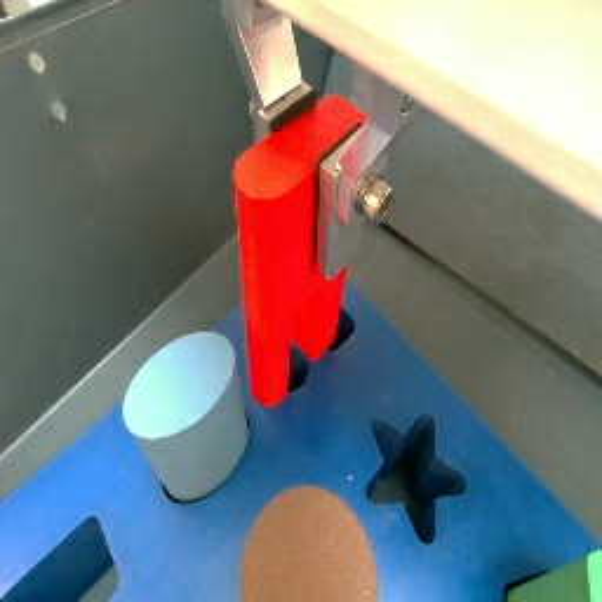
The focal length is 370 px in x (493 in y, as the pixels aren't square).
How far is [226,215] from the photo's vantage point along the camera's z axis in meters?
0.305

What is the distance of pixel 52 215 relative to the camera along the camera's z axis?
0.214m

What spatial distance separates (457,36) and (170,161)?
0.228 metres

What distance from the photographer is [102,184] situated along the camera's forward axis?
0.754ft

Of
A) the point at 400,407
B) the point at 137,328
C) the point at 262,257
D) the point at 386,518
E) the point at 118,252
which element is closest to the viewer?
the point at 262,257

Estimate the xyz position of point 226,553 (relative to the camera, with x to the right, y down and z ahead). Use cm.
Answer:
(-2.8, 8.0, 15.4)

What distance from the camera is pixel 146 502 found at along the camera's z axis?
163 millimetres

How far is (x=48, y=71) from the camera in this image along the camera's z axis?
0.196 m

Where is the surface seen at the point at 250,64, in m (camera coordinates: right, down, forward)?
(-0.014, -0.058, 0.120)

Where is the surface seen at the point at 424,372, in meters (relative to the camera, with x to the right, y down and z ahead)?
(0.069, 0.029, 0.195)

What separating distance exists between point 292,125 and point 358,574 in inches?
4.39

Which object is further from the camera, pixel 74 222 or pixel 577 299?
pixel 577 299

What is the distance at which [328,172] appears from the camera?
116 mm

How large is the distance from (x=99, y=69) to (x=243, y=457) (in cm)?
18.6

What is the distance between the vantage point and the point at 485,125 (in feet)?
0.209

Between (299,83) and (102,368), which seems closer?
(299,83)

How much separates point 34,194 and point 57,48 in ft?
0.200

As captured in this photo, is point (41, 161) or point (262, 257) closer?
point (262, 257)

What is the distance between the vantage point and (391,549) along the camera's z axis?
0.507 feet

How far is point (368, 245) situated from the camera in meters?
0.311

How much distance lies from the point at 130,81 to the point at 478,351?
26.9 cm

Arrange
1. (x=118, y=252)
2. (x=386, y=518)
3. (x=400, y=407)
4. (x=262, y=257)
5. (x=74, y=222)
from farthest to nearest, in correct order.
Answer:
1. (x=118, y=252)
2. (x=74, y=222)
3. (x=400, y=407)
4. (x=386, y=518)
5. (x=262, y=257)

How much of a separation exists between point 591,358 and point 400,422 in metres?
0.161
